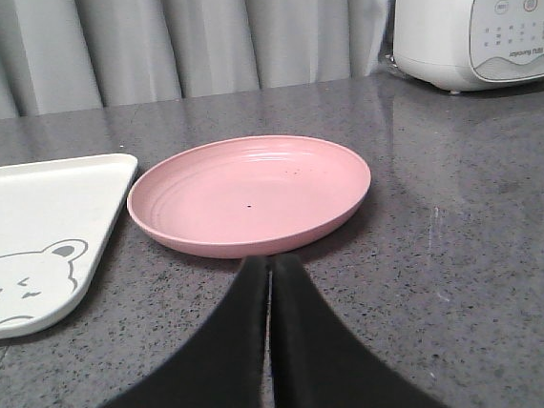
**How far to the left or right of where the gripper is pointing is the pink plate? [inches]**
Left 0.4 in

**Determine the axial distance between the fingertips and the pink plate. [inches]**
10.9 in

